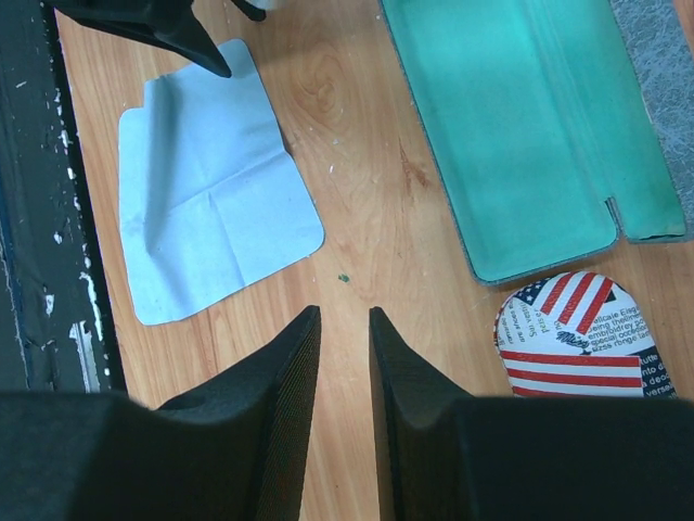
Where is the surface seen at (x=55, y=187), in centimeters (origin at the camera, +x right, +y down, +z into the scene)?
(-18.9, -4.8, 30.7)

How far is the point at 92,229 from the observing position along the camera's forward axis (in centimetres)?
30.1

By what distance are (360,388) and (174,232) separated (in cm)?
14.3

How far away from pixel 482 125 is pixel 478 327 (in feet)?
0.33

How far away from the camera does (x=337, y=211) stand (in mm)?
252

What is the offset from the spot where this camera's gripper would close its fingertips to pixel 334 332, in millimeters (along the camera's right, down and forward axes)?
(-5, 20, 105)

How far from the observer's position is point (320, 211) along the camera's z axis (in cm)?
25.5

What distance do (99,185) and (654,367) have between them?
0.31 meters

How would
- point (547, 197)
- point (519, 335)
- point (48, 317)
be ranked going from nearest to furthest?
point (519, 335) → point (547, 197) → point (48, 317)

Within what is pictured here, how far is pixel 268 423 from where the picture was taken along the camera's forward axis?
0.240 feet

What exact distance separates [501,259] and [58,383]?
29.2cm

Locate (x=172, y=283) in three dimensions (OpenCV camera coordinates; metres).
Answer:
(-0.104, 0.014, 0.282)

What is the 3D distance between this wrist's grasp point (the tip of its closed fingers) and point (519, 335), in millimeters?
92

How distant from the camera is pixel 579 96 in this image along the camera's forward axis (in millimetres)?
210

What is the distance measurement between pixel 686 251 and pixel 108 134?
323 mm

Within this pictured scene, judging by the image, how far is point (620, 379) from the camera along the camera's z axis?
0.18 m

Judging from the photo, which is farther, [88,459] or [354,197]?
[354,197]

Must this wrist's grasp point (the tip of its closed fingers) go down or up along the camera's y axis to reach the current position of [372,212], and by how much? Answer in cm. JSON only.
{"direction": "up", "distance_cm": 4.4}

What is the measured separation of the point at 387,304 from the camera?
9.67 inches

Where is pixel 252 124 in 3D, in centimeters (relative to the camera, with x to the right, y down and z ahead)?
(-5.3, -7.7, 26.4)

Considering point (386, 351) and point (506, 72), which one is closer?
point (386, 351)

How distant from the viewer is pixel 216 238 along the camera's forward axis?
27.3 cm

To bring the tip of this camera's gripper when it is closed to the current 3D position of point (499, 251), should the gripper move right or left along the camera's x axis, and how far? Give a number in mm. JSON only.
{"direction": "right", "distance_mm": 76}

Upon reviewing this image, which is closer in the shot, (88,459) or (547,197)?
(88,459)

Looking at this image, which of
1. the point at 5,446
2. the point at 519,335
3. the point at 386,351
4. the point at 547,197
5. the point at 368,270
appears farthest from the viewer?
the point at 368,270

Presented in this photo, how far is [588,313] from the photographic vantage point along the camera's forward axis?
0.611 feet

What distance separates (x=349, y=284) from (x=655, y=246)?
148mm
